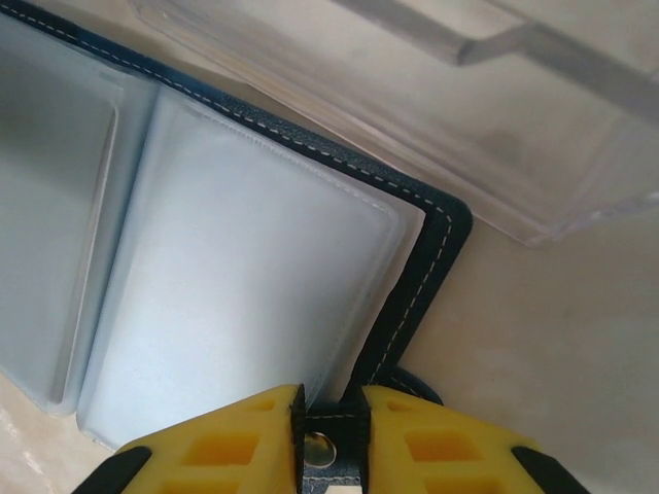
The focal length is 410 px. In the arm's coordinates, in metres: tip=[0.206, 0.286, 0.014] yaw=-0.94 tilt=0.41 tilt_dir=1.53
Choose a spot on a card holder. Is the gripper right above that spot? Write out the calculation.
Card holder: at (280, 257)
Where the gripper would land: (332, 404)
Gap right in the picture ~ -0.010 m
Gap up in the picture ~ 0.036 m
Picture right, in the arm's axes = (cos(yaw), sin(yaw)) = (cos(-0.94), sin(-0.94)) = (0.590, -0.808)
Picture up, in the arm's axes = (-sin(yaw), cos(yaw)) = (0.808, 0.590)
Move = gap right * picture right + gap up * picture up = -0.010 * (0.590, -0.808) + 0.036 * (0.808, 0.590) = (0.023, 0.029) m
New position = tip + move = (0.206, 0.286) + (0.023, 0.029) = (0.229, 0.315) m
Distance to move = sqrt(0.023**2 + 0.029**2) = 0.037 m
Lined up (within 0.02 m)? 0.037 >= 0.02, so no
